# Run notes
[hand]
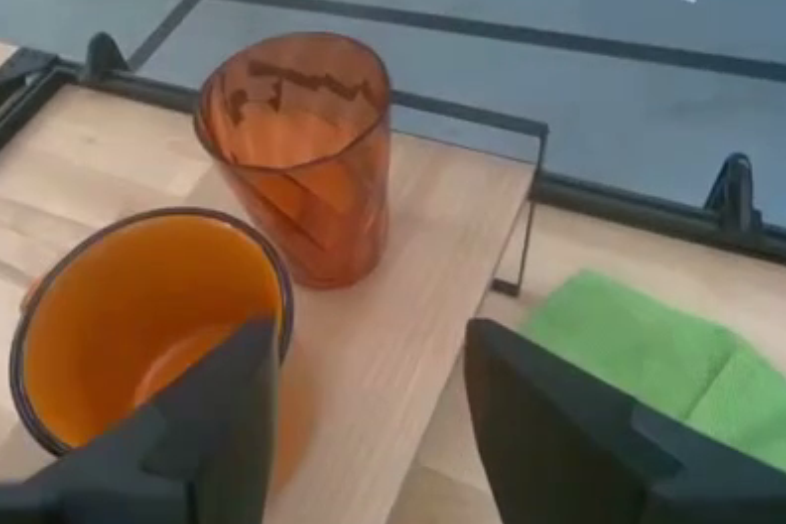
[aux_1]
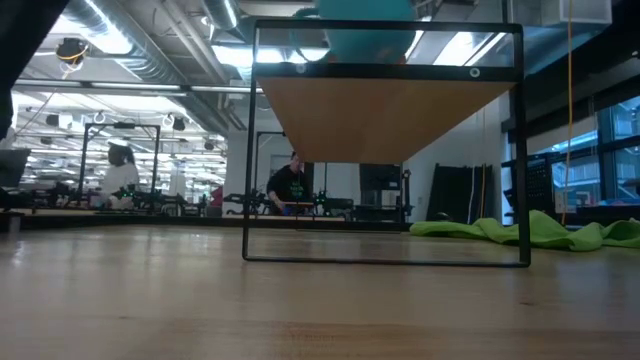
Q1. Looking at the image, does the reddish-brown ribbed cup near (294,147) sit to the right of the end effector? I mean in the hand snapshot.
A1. No

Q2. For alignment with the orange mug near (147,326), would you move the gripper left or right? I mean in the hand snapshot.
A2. Left

